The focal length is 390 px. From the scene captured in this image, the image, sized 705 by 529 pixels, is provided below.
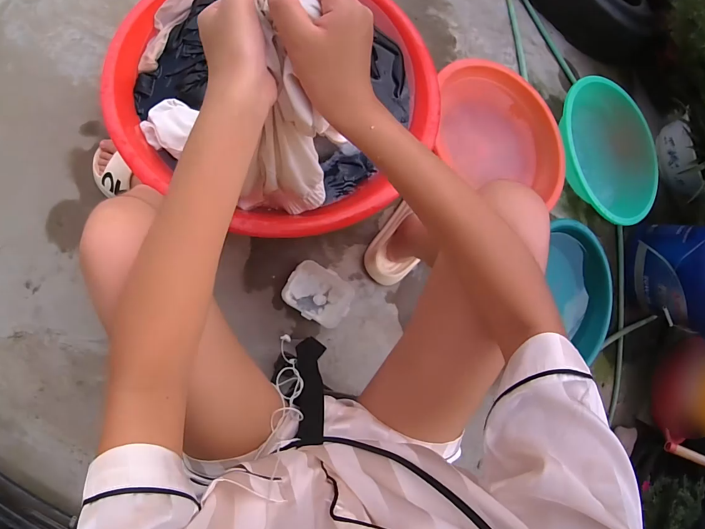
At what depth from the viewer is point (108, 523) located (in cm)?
14.4

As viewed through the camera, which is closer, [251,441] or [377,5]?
[251,441]

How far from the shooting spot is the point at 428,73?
0.652 metres

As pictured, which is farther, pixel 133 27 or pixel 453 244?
pixel 133 27

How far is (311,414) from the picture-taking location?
0.456 metres

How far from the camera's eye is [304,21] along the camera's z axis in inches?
8.10

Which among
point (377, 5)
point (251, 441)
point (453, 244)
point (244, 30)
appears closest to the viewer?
point (244, 30)

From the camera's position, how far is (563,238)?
88.3 centimetres

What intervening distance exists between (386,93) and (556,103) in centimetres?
66.7

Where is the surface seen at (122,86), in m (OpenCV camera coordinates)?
(-0.367, -0.316, 0.517)

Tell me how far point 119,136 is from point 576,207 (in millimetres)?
1131

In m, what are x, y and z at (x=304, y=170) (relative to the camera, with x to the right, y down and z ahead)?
(-0.058, -0.119, 0.476)

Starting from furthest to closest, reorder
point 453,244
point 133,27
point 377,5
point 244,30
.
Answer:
1. point 377,5
2. point 133,27
3. point 453,244
4. point 244,30

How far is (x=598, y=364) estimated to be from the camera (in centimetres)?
100.1

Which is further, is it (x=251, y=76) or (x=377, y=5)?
(x=377, y=5)

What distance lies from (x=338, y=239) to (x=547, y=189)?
54.3 cm

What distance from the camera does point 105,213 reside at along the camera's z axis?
0.259 m

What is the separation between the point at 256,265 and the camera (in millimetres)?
727

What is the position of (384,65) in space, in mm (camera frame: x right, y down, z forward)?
(80, -365, 649)

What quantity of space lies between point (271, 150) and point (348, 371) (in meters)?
0.509

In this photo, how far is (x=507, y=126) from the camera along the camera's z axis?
0.830 m

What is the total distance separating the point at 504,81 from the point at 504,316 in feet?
2.384

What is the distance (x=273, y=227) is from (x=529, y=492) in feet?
1.561
